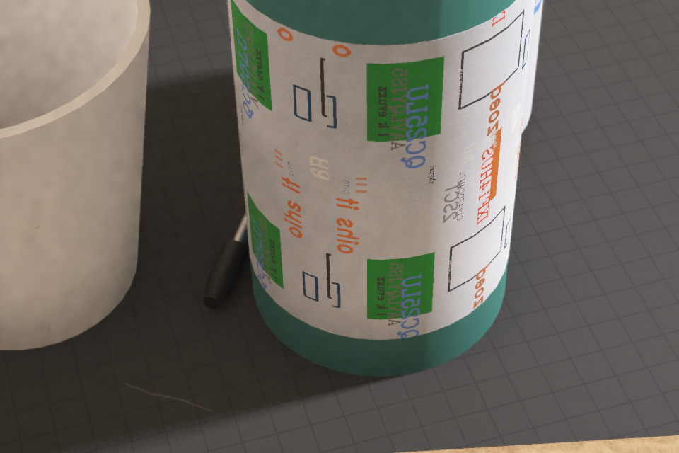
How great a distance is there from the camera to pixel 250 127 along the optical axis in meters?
0.33

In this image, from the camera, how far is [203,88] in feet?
1.48

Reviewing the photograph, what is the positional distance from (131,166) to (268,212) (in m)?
0.04

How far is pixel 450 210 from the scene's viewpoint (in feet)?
1.09

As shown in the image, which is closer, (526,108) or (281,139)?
(281,139)

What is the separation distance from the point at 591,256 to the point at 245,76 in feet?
0.41

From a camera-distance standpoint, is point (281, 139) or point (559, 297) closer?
point (281, 139)

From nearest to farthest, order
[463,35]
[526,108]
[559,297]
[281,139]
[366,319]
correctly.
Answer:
1. [463,35]
2. [281,139]
3. [366,319]
4. [559,297]
5. [526,108]

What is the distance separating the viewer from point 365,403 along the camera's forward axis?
366 mm

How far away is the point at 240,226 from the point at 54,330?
0.197ft

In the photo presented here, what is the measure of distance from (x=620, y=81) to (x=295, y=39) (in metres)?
0.18

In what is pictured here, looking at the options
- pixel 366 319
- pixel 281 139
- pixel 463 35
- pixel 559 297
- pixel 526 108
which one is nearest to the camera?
pixel 463 35

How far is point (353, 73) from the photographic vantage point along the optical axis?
0.30m

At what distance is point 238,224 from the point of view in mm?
410

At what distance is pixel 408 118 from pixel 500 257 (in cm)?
7.1

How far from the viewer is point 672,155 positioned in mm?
427

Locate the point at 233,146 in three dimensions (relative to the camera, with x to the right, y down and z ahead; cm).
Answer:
(-3.2, -2.4, 43.3)

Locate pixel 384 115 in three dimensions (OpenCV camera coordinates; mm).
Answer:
(10, -24, 307)

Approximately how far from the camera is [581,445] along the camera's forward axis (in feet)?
1.07

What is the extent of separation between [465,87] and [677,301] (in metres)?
0.12

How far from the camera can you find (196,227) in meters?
0.41

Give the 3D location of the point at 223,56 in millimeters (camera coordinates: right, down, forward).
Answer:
(-37, -54, 462)
